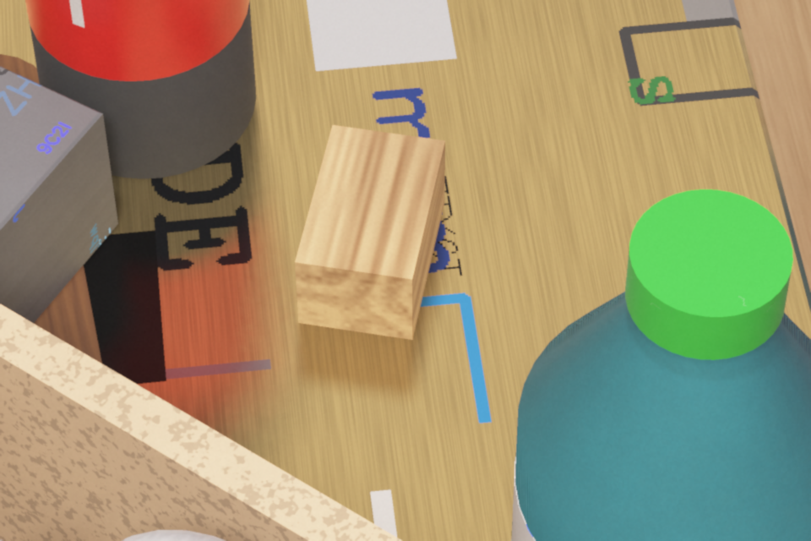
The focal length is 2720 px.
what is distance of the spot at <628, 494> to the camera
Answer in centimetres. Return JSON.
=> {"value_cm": 51.9}
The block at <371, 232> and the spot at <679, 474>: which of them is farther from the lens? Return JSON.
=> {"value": "block at <371, 232>"}
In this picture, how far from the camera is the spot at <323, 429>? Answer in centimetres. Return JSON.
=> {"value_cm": 69.7}
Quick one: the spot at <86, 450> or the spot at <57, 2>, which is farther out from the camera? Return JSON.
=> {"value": "spot at <57, 2>"}
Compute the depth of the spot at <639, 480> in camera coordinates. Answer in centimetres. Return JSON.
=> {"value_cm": 51.7}
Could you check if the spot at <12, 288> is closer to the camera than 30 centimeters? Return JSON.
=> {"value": false}
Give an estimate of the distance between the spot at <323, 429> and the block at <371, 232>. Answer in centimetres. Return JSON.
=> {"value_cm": 5.3}
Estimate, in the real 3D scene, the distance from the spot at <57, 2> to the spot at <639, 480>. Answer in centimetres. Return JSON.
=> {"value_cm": 25.3}
